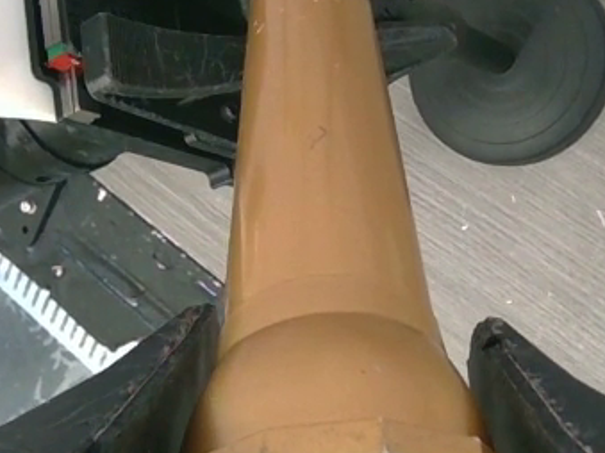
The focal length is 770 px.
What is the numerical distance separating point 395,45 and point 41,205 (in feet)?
1.342

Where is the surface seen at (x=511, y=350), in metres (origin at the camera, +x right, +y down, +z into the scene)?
(0.032, 0.019, 0.115)

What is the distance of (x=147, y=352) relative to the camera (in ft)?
0.391

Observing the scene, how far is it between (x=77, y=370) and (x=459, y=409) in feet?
1.755

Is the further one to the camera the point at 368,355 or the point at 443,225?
the point at 443,225

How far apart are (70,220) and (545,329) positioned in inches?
13.80

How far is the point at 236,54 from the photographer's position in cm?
24.2

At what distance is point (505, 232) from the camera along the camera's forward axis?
16.92 inches

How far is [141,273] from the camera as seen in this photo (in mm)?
559

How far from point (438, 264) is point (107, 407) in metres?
0.371

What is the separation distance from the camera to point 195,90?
0.760ft

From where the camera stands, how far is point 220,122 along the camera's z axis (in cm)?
25.5

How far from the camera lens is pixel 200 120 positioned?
248 mm

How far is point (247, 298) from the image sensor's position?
0.401ft

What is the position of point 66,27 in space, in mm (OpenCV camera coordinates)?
(-66, -56, 222)

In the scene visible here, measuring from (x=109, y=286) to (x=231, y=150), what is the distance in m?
0.333

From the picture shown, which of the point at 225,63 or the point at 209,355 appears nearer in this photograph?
the point at 209,355

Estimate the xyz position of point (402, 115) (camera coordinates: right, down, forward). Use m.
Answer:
(0.060, -0.065, 0.451)

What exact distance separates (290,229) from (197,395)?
0.100 feet

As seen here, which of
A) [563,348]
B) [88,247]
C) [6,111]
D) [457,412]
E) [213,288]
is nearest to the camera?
[457,412]

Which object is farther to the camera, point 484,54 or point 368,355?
point 484,54

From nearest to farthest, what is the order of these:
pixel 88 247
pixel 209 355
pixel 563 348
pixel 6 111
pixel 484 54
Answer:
pixel 209 355 → pixel 6 111 → pixel 484 54 → pixel 563 348 → pixel 88 247

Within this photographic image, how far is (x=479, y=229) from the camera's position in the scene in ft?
1.435
